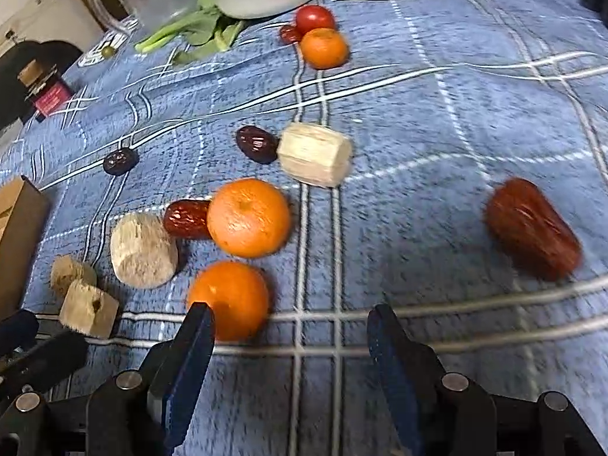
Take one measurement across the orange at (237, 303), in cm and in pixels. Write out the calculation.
True size ≈ 3.3 cm
Edges: (207, 267), (260, 330)
Size in pixels = √((260 - 207)² + (330 - 267)²) = 82 px
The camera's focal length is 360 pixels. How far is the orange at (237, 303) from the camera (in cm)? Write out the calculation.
Depth = focal length × true size / size in pixels = 360 × 3.3 / 82 = 14.5 cm
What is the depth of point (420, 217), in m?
0.147
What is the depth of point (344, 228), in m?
0.158
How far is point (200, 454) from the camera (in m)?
0.119
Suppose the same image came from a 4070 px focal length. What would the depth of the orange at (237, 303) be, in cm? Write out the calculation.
Depth = focal length × true size / size in pixels = 4070 × 3.3 / 82 = 163.8 cm
